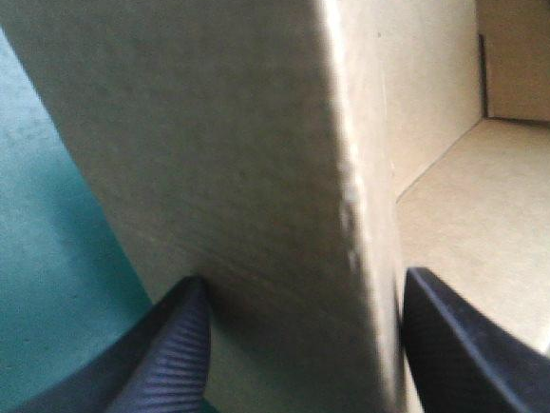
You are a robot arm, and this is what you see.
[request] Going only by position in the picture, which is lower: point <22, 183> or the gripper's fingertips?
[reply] The gripper's fingertips.
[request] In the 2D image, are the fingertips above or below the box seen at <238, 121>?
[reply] Below.
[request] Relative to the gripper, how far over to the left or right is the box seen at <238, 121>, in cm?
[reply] Left by 1.2 cm.
